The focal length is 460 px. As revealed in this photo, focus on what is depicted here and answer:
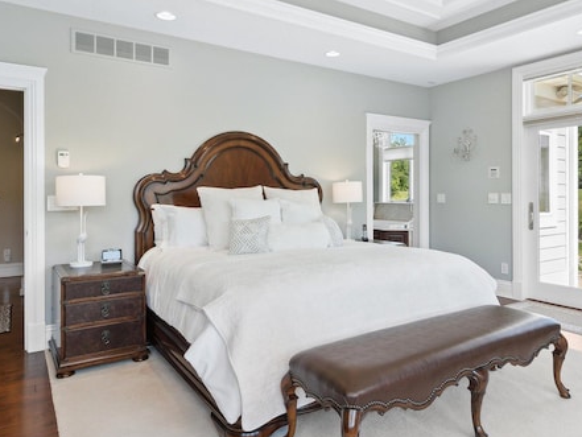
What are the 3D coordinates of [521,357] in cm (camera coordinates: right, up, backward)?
(120, -72, -231)

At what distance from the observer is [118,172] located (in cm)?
399

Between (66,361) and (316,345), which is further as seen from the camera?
(66,361)

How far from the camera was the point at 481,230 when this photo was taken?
535 cm

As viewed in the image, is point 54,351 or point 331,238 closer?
point 54,351

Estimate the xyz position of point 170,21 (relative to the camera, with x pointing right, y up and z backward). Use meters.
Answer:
(-0.98, 1.62, -3.82)

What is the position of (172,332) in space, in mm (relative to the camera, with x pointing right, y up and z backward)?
(-765, -736, -3059)

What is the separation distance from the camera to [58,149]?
375cm

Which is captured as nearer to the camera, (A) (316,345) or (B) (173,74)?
(A) (316,345)

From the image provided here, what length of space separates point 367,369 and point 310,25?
9.97 feet

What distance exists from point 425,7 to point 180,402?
13.0ft

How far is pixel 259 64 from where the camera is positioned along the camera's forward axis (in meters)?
4.66

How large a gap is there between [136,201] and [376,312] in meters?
2.43

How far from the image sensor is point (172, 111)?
4.21m

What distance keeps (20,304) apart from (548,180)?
5833mm

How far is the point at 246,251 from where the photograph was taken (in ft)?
11.2

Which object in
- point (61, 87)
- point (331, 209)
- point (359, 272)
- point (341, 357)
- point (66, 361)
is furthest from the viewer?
point (331, 209)

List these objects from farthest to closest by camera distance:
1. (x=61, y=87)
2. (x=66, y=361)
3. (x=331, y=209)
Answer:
(x=331, y=209), (x=61, y=87), (x=66, y=361)

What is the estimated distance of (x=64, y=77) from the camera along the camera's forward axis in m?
3.75

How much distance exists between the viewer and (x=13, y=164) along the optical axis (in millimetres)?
6933

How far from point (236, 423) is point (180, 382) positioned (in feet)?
3.17

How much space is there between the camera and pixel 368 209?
5505 mm

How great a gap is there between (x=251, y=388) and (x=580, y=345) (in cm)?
280
